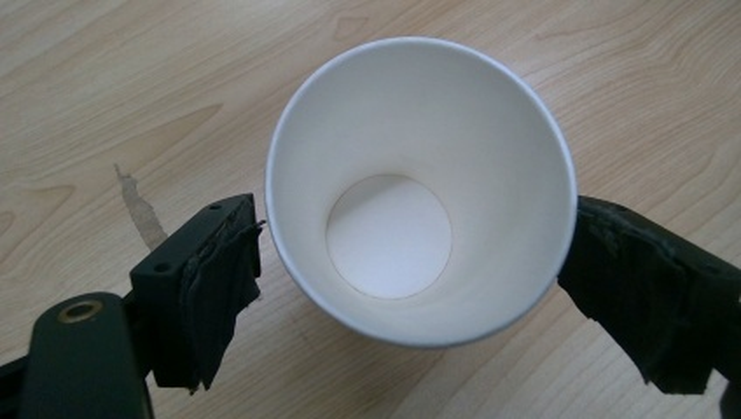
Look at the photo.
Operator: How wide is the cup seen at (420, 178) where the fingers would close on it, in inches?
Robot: I'd say 2.4 in.
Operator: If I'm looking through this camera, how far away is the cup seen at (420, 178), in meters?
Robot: 0.161 m from the camera.
